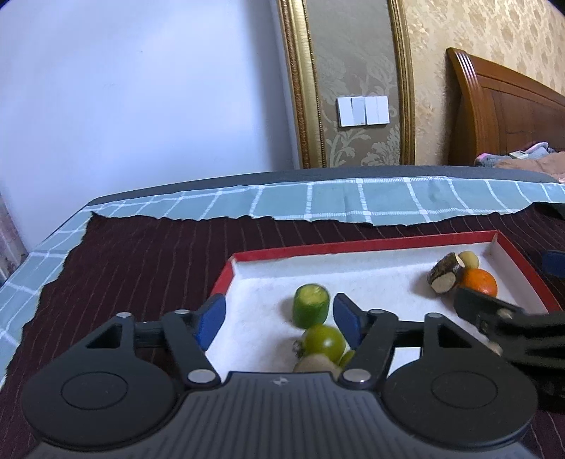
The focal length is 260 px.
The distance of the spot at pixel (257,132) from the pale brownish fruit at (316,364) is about 763 millimeters.
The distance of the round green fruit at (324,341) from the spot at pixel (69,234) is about 619 millimeters.
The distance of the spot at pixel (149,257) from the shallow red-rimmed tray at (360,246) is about 284 millimeters.
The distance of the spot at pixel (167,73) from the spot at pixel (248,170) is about 427 millimeters.
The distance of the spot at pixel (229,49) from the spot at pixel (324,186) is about 556 millimeters.
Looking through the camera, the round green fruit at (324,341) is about 176 millimeters away.
